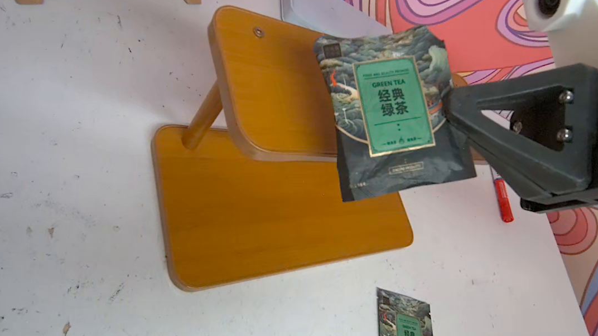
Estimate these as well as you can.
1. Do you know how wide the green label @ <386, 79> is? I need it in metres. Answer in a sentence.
To fit around the green label @ <386, 79>, the fingers should spread 0.036 metres.
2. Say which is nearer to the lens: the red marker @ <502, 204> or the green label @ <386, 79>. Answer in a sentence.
When the red marker @ <502, 204> and the green label @ <386, 79> are compared by distance to the camera, the closer is the green label.
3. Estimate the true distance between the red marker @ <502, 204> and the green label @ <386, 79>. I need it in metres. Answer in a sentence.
Between the red marker @ <502, 204> and the green label @ <386, 79>, the distance is 0.532 metres.
